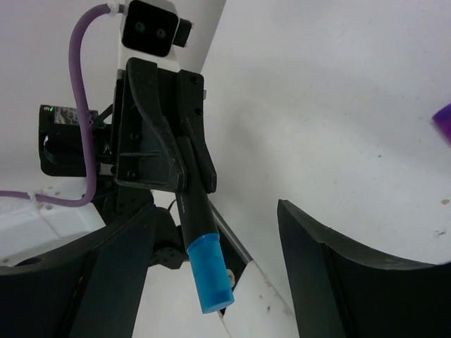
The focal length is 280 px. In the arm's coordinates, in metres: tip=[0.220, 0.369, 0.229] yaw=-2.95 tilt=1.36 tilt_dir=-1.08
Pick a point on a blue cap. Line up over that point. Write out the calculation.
Blue cap: pixel (204, 251)
Spot straight below the gripper: (395, 230)
Gap right in the image ≈ -0.007 m
Gap up in the image ≈ -0.023 m
Image right, in the arm's axes = (cos(yaw), sin(yaw)) = (cos(-2.95), sin(-2.95)) = (-0.982, -0.190)
Image up, in the arm's axes = (-sin(yaw), cos(yaw)) = (0.190, -0.982)
Move = gap right × image right + gap up × image up = -0.007 × (-0.982, -0.190) + (-0.023) × (0.190, -0.982) = (0.003, 0.024) m
Goal = tip + move = (0.220, 0.369) + (0.003, 0.024) = (0.223, 0.393) m
Length of the move = √(0.003² + 0.024²) = 0.024 m
Already lined up (within 0.02 m)? 0.024 ≥ 0.02, so no
